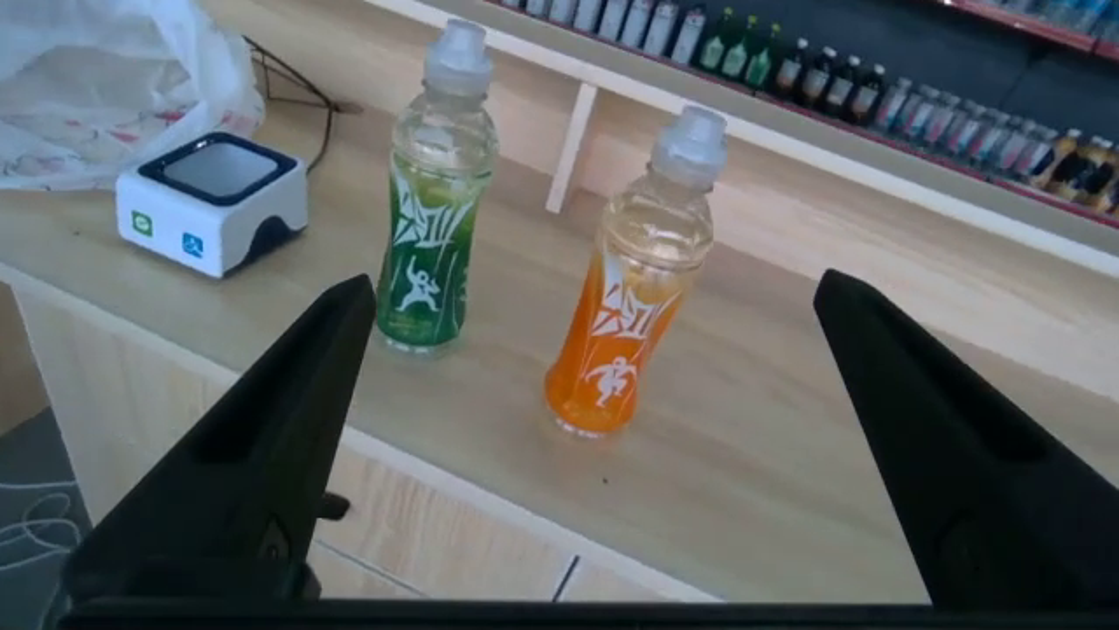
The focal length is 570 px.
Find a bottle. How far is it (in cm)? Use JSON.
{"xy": [654, 238], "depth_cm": 31.7}
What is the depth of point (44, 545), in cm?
119.1
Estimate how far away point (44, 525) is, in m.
1.217
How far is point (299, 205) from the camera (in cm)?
50.5
